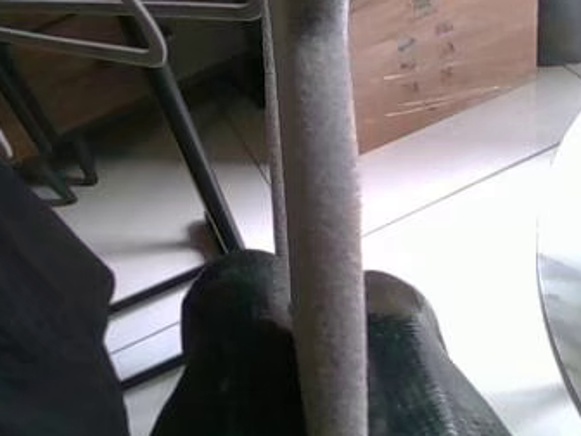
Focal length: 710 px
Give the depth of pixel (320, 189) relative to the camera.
58 millimeters
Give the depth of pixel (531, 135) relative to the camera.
1068 millimeters
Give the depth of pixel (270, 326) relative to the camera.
71 millimeters
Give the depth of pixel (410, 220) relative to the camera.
1008 millimeters
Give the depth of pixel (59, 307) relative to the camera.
757 millimeters
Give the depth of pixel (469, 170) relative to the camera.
1048 millimeters
